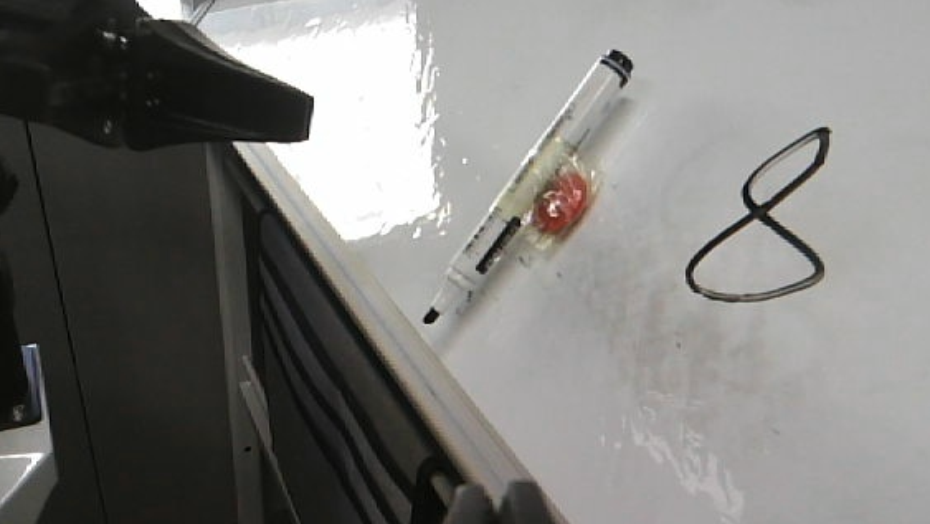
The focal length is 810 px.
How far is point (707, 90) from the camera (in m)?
0.331
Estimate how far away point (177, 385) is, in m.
1.108
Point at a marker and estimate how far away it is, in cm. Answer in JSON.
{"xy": [590, 104], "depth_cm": 34.7}
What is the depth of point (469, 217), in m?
0.399
